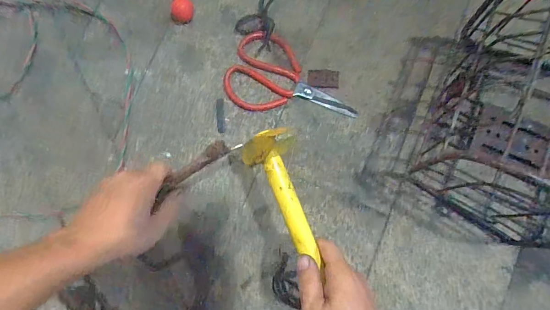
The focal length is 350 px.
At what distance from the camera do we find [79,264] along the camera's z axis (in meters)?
0.290

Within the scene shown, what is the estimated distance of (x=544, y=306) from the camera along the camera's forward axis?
0.493 metres

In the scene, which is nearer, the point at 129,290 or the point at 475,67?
the point at 129,290

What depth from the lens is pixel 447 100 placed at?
0.512 metres

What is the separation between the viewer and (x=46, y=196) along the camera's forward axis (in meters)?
0.463

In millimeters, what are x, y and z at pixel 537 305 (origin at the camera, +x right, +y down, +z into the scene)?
(374, 214, 494)

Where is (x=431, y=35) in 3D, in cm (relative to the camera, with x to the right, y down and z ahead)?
(23.4, -17.8, 51.9)

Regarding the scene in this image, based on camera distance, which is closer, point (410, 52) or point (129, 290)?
point (129, 290)

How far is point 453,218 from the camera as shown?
1.611ft

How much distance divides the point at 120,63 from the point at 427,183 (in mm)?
463

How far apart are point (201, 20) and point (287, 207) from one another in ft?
1.014

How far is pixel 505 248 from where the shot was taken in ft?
1.615

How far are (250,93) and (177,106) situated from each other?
104mm

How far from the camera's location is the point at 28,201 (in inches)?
18.17

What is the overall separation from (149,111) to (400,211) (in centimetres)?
38.0

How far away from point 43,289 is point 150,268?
19.9 centimetres

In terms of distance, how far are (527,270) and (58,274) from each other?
1.900 ft

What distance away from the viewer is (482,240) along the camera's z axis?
0.496 metres

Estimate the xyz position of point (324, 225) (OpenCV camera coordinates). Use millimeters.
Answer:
(70, 99, 487)

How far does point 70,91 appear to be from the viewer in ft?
1.570
